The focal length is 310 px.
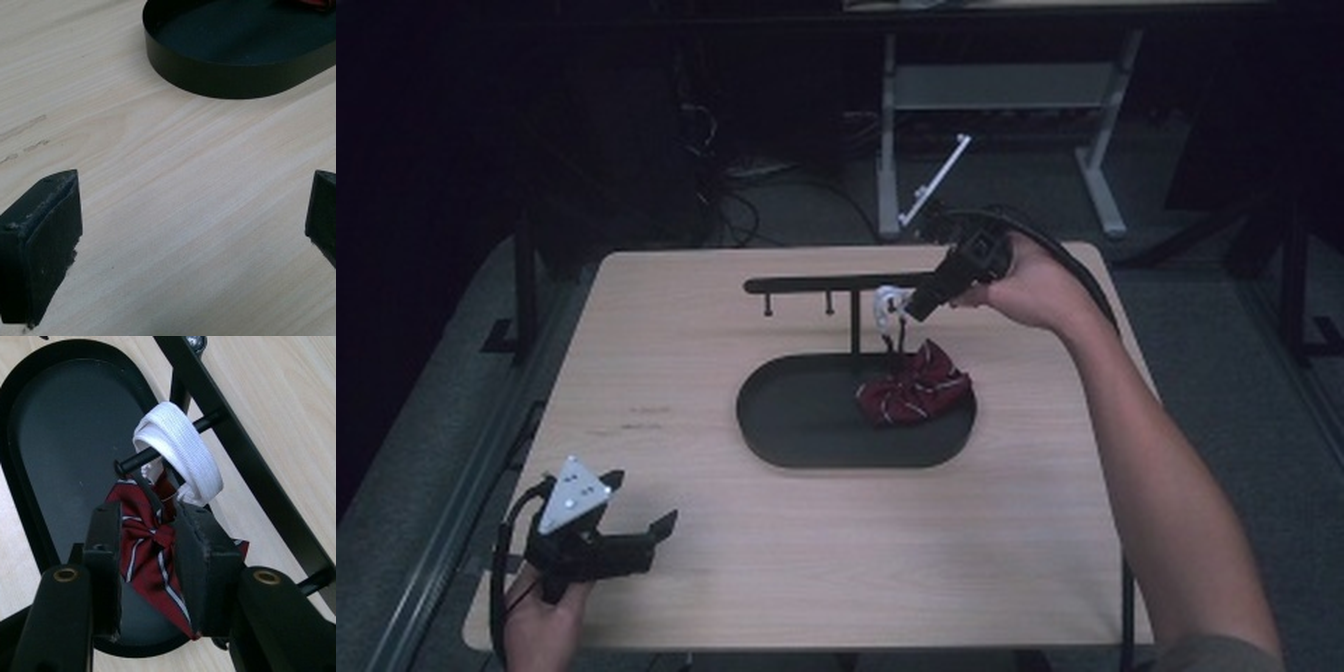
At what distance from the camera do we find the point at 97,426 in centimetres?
29.7

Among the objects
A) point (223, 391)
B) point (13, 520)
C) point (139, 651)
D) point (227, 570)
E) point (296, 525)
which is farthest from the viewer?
point (223, 391)

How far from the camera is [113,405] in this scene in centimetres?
30.1

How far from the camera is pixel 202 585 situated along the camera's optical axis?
0.249 ft

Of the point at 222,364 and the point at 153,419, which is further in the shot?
the point at 222,364

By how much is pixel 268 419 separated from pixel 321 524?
0.109 meters

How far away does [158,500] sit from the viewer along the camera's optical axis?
10.41 inches

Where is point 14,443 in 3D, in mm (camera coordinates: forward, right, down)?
(290, -156, -63)

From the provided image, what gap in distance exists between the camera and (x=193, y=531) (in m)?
0.084

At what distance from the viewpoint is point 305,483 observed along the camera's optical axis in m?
0.304

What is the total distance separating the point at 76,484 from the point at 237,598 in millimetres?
241

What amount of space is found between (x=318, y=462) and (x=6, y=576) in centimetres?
31.4

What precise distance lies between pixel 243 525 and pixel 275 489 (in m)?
0.196

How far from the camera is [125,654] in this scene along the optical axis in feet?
0.838

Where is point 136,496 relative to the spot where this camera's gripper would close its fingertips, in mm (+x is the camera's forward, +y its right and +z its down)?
(149, -18, -13)

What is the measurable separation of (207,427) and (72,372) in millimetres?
248

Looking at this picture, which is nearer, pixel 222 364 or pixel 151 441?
pixel 151 441

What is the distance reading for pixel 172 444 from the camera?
0.109 metres

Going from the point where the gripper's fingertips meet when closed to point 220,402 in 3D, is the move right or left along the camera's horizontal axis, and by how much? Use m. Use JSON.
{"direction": "right", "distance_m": 0.026}

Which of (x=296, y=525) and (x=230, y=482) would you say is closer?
(x=296, y=525)

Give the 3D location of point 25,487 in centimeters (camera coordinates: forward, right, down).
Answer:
(28.4, -14.1, -1.6)

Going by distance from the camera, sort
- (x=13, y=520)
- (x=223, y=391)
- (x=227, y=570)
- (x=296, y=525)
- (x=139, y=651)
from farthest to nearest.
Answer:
(x=223, y=391), (x=13, y=520), (x=139, y=651), (x=296, y=525), (x=227, y=570)

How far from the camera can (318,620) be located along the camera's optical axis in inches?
2.33

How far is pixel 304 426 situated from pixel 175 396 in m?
0.194

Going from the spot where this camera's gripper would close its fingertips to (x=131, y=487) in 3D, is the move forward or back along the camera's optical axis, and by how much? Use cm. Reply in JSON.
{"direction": "forward", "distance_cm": 15.1}

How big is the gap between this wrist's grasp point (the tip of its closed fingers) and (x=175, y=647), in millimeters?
178

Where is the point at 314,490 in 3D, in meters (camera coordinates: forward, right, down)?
(0.304, 0.132, -0.012)
